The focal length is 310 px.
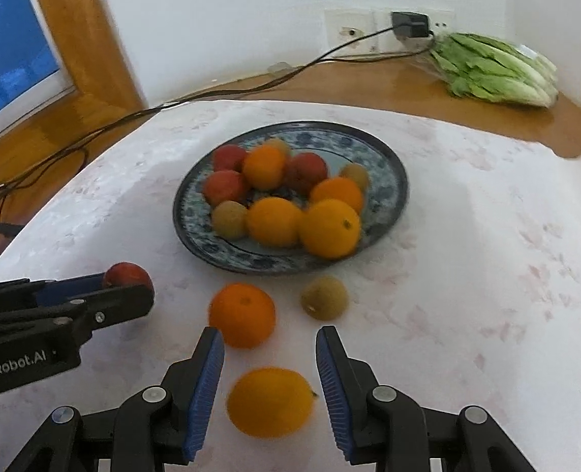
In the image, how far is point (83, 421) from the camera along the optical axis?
5.9cm

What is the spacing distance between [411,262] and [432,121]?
0.203 metres

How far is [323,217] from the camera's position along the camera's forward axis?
0.167 m

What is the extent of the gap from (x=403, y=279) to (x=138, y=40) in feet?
1.650

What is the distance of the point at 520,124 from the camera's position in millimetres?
300

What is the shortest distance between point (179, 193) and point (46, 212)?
0.673 ft

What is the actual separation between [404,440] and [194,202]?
22.1 cm

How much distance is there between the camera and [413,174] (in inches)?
9.67

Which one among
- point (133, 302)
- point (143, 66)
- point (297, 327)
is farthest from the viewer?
point (143, 66)

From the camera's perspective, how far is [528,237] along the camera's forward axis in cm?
18.2

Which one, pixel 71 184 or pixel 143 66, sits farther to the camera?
pixel 143 66

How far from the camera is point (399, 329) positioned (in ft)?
0.524

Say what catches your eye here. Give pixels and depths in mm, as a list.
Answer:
- yellow-orange citrus [271,402]: 121 mm
- charger [409,21]: 387 mm
- small brownish fruit [324,296]: 159 mm

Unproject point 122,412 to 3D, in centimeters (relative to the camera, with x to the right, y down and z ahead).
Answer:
(-4.2, 4.4, 6.1)

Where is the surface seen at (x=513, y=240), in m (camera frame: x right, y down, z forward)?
(0.160, 0.000, 0.184)

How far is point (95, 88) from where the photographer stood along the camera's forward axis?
407 mm

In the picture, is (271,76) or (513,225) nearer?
(513,225)

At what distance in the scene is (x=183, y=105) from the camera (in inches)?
17.04
